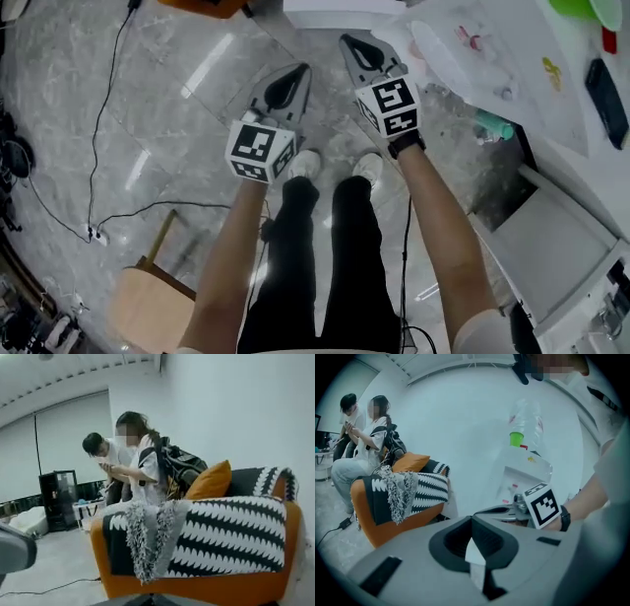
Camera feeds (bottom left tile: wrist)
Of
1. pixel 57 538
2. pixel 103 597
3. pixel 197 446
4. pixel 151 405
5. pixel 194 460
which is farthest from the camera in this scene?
pixel 151 405

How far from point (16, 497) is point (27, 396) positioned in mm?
2104

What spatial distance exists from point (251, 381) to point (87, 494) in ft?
9.586

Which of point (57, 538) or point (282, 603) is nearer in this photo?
point (282, 603)

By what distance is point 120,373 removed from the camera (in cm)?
274.9

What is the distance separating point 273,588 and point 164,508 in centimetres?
52.0

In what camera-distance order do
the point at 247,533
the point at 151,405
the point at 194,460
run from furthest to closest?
the point at 151,405 > the point at 194,460 > the point at 247,533

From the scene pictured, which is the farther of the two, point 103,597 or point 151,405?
point 151,405

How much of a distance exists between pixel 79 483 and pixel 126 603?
10.263ft

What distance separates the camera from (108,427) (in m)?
2.848

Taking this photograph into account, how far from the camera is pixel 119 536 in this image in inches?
14.99

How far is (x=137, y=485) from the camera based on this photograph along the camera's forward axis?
1.099m

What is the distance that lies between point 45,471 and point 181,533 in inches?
131.00

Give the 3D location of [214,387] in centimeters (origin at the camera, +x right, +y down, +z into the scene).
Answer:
(37.3, -63.7, 100.7)

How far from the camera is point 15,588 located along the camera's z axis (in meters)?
0.771

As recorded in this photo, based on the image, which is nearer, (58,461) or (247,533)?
(247,533)

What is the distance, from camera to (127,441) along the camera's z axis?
3.945 feet

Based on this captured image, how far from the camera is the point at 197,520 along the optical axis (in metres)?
0.379

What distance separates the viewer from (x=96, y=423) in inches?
111.98

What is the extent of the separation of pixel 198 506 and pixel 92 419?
3026 millimetres

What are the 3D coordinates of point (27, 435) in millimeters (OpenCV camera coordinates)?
(-2626, -1043, 2780)

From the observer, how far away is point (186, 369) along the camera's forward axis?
152.0cm

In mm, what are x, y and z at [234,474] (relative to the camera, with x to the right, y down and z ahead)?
(380, -39, 754)
